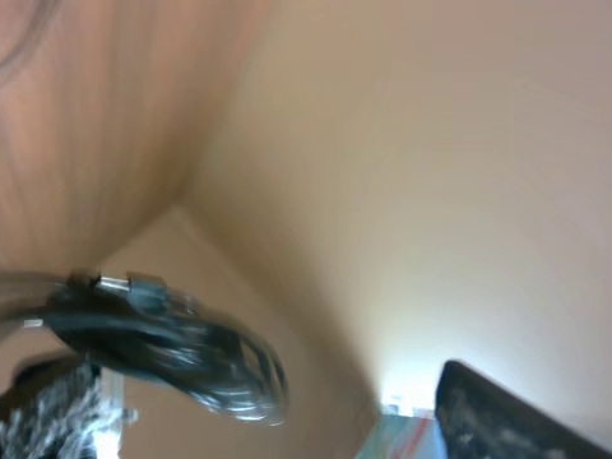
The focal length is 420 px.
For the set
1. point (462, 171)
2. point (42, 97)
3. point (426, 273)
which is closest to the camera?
point (42, 97)

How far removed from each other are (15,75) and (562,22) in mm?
415

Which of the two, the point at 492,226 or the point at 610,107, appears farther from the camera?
the point at 492,226

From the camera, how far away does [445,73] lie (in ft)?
1.408

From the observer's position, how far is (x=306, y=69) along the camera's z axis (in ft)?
1.741

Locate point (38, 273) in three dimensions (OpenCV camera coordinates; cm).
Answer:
(-43.2, 7.1, 63.1)

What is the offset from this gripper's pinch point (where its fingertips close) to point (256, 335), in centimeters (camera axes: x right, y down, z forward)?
(-11.5, 23.2, 93.1)

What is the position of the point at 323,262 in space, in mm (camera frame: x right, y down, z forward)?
(31, 61, 786)

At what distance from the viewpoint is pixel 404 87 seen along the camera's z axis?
0.466 meters

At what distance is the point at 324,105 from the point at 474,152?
0.645ft

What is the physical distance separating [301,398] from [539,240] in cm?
73.4

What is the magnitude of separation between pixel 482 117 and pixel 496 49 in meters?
0.070

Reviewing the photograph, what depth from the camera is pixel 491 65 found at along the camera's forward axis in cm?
39.9

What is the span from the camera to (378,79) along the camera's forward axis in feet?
1.573

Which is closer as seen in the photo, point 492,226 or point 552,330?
point 492,226

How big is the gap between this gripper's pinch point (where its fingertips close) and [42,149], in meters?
0.369

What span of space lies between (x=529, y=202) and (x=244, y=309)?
0.725 m

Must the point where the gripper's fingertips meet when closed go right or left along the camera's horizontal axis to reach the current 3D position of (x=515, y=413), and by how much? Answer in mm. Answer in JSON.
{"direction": "right", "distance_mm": 44}

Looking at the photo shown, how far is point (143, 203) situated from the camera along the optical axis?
0.794 meters

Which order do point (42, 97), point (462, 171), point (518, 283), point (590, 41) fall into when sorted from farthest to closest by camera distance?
point (518, 283) > point (462, 171) > point (590, 41) > point (42, 97)

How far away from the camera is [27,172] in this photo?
0.369 meters

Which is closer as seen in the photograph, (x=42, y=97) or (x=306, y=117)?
(x=42, y=97)

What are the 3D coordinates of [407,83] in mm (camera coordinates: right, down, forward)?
(109, -159, 461)

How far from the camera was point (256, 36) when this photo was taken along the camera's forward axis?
0.540m

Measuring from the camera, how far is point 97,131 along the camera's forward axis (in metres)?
0.415

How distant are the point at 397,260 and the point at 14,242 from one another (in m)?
0.530

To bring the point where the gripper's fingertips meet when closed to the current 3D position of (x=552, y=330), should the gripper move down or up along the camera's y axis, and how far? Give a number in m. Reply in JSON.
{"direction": "down", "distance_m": 0.098}
